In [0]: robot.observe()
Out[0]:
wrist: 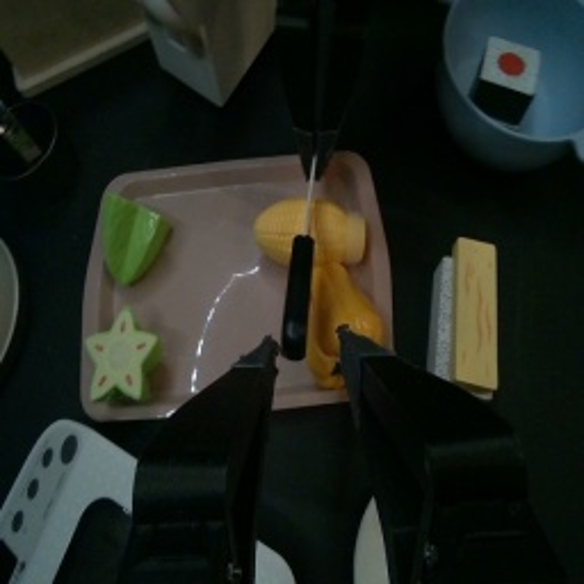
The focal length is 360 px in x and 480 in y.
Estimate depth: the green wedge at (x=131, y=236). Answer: 9.8 inches
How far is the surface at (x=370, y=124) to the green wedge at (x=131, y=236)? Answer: 8.0 inches
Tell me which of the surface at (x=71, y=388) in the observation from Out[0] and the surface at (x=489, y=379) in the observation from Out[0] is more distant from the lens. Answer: The surface at (x=71, y=388) in the observation from Out[0]
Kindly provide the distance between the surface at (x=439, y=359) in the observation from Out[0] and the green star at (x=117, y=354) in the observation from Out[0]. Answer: 8.1 inches
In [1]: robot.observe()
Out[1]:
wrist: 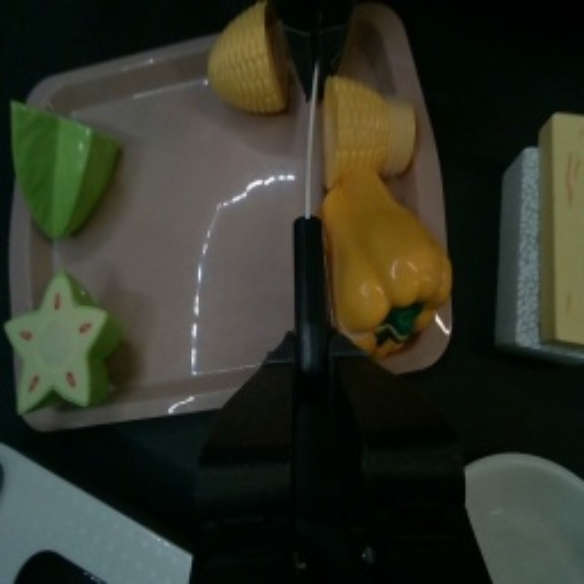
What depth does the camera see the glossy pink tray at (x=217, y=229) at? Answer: 7.4 inches
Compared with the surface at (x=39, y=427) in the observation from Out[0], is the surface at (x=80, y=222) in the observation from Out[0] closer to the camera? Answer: No
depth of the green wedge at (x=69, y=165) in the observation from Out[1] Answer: 6.6 inches
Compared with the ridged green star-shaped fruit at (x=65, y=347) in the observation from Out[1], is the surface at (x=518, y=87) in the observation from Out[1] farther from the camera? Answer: Yes
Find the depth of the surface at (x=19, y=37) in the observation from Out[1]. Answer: 8.4 inches
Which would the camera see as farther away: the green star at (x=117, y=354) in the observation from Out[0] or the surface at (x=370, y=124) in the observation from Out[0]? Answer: The surface at (x=370, y=124) in the observation from Out[0]
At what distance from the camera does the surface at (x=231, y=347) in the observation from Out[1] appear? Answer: 7.1 inches
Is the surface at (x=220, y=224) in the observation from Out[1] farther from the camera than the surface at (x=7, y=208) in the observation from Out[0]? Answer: No
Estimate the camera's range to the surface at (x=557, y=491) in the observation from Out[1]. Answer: 6.2 inches
